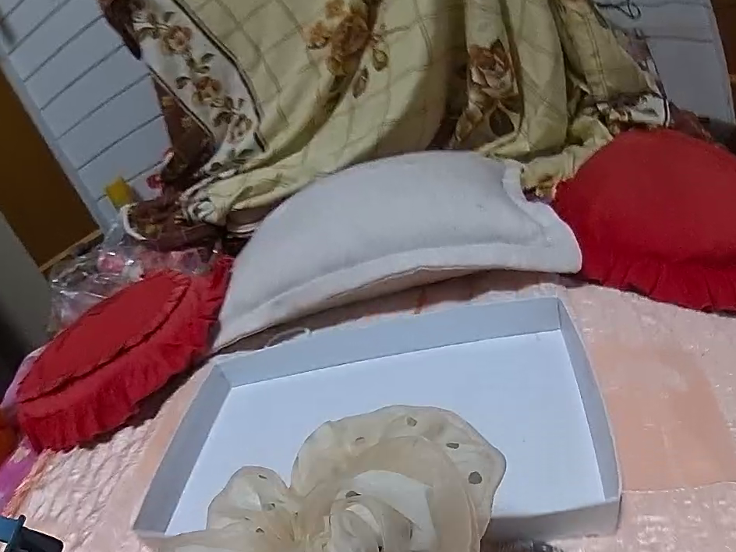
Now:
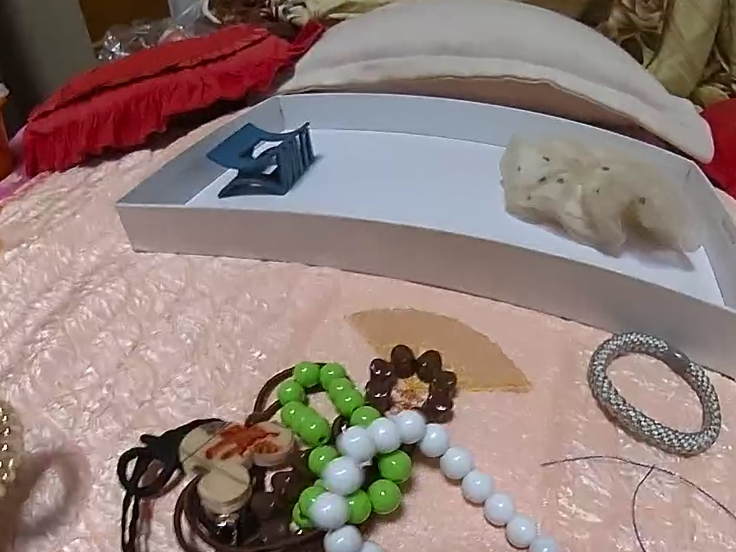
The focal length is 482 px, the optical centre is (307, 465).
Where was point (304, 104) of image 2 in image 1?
[239, 365]
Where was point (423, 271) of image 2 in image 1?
hidden
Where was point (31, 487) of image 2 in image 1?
out of view
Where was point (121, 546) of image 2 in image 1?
out of view
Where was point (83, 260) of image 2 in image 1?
out of view
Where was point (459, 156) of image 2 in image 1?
[368, 386]
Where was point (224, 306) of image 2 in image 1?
out of view
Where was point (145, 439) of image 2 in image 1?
out of view
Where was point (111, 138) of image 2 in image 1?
[97, 426]
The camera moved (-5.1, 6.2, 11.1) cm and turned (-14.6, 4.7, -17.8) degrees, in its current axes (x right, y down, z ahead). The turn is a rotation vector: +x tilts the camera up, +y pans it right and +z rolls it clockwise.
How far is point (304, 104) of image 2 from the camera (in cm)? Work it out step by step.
In image 1: (239, 365)
Lens distortion: too large to triangulate
Depth ≈ 31.7 cm
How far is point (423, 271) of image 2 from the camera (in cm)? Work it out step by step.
In image 1: hidden, so can't triangulate
Depth ≈ 18.9 cm
